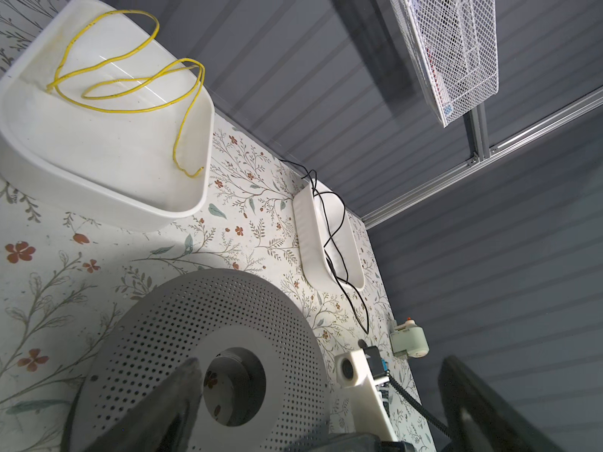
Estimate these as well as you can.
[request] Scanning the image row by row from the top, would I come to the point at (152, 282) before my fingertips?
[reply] yes
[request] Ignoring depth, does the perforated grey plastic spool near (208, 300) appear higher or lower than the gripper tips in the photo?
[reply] higher
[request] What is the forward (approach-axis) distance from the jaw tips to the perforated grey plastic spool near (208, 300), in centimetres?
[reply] 11.7
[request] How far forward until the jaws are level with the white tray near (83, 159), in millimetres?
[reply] 206
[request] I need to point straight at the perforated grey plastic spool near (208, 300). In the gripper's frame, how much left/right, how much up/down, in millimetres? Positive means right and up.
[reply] [-99, -71]
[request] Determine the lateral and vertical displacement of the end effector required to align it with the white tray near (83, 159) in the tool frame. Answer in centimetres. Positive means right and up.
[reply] [-24.4, 2.8]
